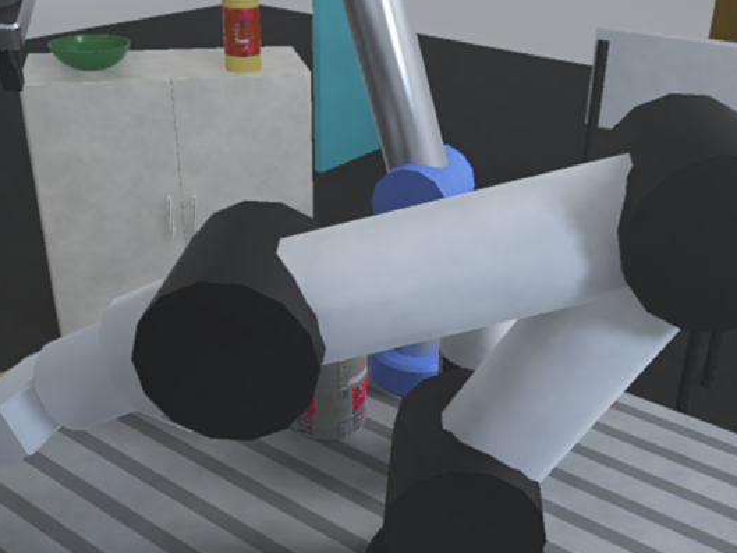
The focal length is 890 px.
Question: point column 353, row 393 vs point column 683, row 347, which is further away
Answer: point column 683, row 347

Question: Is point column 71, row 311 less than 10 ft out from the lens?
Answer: yep

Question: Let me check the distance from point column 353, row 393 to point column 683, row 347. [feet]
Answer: 6.1 ft

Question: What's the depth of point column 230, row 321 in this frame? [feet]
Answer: 1.4 ft

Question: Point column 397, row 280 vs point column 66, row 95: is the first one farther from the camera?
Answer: nope

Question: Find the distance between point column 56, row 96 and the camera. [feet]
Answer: 6.9 ft

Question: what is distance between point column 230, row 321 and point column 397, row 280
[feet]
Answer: 0.3 ft

